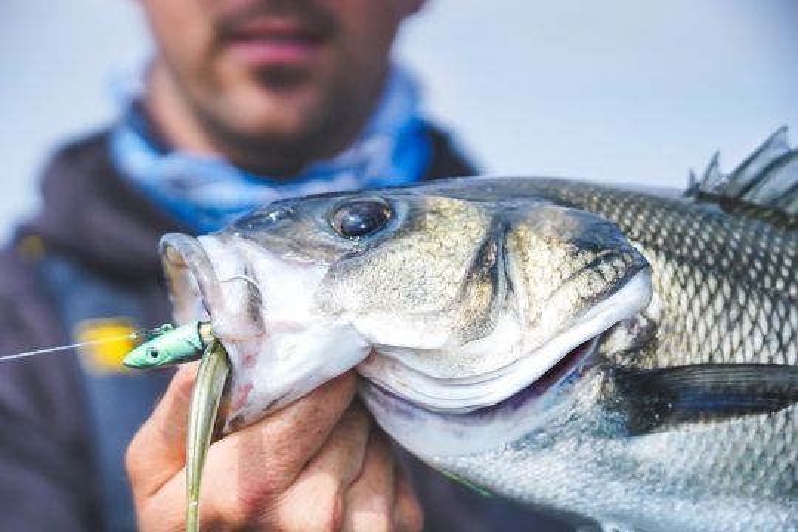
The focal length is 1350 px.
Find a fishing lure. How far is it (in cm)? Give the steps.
Pixel: (172, 346)
Endpoints: (123, 362), (212, 331)
Apparent span = sqrt((212 - 123)**2 + (362 - 331)**2) = 94 px
Real span ~ 3.0 cm
Distance from the camera = focal length * real span / apparent span = 1350 * 3.0 / 94 = 43.1 cm
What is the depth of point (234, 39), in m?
0.820
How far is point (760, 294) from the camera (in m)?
0.474
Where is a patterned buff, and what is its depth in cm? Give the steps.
Pixel: (247, 191)
Endpoints: (132, 182), (427, 144)
Apparent span = sqrt((427 - 132)**2 + (182 - 144)**2) = 297 px
Real span ~ 18.7 cm
Distance from the camera = focal length * real span / apparent span = 1350 * 18.7 / 297 = 85.0 cm
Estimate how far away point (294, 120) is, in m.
0.837
